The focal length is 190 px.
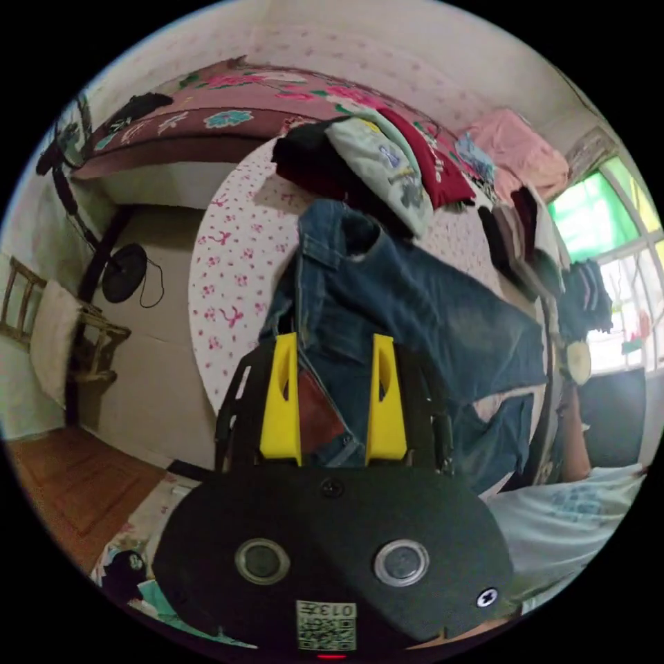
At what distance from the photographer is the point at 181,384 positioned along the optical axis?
79.3 centimetres

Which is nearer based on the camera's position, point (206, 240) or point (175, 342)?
point (206, 240)

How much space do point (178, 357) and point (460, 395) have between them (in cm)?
114.9

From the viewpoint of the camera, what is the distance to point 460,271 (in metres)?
0.37

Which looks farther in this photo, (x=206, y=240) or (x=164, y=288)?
(x=164, y=288)

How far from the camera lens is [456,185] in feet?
1.22

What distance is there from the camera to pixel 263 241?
252 millimetres

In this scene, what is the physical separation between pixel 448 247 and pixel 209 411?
1.16 m

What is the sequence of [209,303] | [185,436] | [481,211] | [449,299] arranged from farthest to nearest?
[185,436] → [481,211] → [449,299] → [209,303]

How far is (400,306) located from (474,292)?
0.812 feet

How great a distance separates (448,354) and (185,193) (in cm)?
123.2

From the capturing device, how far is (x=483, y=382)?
32.7 centimetres

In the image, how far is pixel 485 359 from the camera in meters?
0.35

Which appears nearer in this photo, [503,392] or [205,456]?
[503,392]

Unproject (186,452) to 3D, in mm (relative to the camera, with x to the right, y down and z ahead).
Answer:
(-788, 607, 740)

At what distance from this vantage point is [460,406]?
0.28 metres

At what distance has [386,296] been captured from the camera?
276 millimetres

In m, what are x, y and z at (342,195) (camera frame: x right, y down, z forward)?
(0.012, -0.234, 0.274)

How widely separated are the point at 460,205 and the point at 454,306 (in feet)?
1.38

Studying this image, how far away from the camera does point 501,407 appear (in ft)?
1.19

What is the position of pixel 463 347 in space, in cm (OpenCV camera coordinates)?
(25.0, 2.0, 33.4)

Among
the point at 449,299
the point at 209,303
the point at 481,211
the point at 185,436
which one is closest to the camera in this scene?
the point at 209,303

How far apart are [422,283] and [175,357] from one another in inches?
43.70
